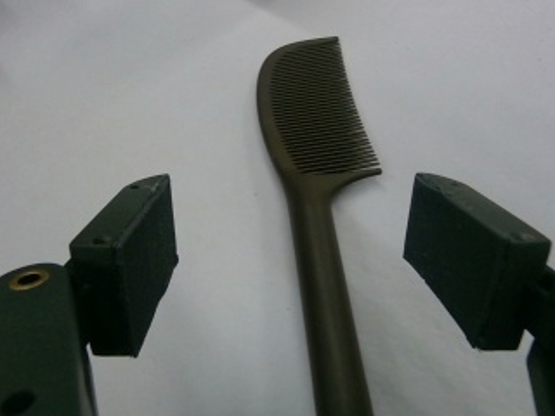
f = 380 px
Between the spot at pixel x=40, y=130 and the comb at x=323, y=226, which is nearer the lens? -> the comb at x=323, y=226
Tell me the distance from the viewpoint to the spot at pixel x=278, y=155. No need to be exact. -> ~188 millimeters
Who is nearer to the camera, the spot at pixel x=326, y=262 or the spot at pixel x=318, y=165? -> the spot at pixel x=326, y=262
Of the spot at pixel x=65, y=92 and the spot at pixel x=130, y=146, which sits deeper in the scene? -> the spot at pixel x=65, y=92
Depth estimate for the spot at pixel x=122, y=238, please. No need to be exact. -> ~71 millimeters
